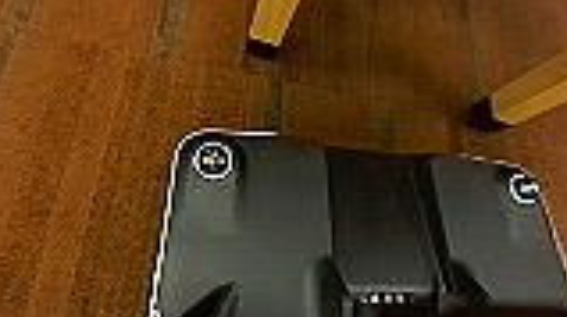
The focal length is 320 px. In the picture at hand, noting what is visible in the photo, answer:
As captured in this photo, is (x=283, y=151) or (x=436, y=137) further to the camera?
(x=436, y=137)

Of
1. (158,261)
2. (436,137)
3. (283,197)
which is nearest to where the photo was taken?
(158,261)

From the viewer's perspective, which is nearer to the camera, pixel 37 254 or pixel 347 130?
pixel 37 254

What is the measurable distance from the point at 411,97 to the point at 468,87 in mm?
224

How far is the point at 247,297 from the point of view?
0.40m

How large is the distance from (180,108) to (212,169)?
368 millimetres

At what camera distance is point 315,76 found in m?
0.89

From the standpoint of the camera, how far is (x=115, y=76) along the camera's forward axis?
0.75 m

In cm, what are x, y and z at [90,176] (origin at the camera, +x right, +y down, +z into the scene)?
(-39.9, 3.7, 67.3)

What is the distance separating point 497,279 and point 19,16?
1089mm

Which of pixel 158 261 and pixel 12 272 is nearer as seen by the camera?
pixel 158 261

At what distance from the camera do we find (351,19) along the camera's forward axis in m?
0.98

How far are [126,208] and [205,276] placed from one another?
35.7 centimetres

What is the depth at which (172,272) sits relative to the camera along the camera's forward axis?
1.285ft

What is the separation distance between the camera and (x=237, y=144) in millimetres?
476

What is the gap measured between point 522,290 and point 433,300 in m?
0.15

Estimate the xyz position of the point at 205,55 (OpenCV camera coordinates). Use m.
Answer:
(-0.197, -0.260, 0.817)

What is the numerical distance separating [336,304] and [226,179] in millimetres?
216

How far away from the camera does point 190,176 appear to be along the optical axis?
441mm

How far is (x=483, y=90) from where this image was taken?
1.03 meters

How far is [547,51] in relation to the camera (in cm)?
116.5

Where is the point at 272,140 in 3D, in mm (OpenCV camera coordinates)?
(-16, -27, 496)

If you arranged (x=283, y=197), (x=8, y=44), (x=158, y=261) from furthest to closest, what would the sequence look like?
(x=8, y=44) > (x=283, y=197) > (x=158, y=261)
